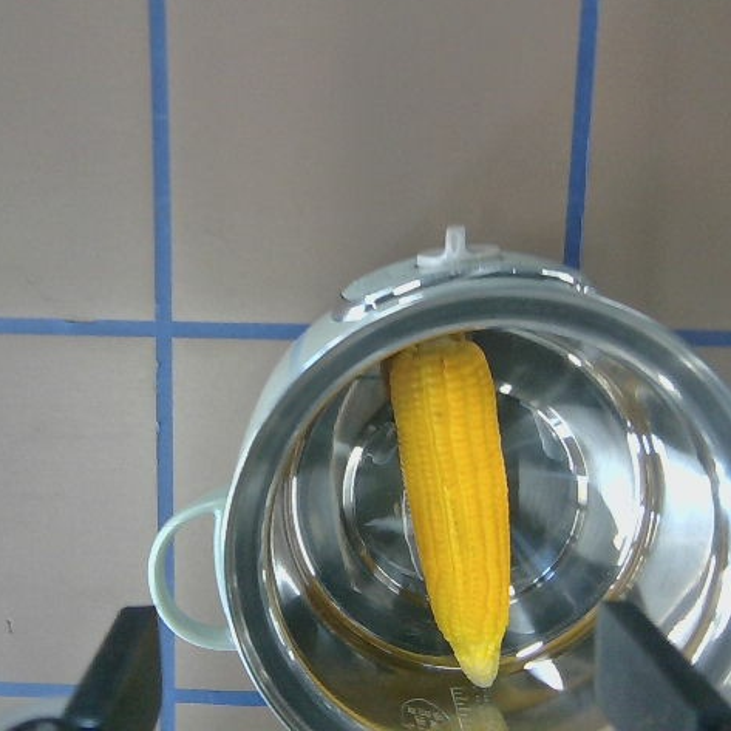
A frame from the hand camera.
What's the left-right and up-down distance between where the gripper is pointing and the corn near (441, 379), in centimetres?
right by 4.5 cm, then up by 3.2 cm
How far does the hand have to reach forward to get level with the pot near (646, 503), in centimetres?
20.6 cm
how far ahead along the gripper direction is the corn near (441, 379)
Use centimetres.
17.3 cm
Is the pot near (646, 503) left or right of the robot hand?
right
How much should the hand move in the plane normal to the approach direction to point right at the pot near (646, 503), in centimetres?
right by 15.9 cm, then down by 3.7 cm
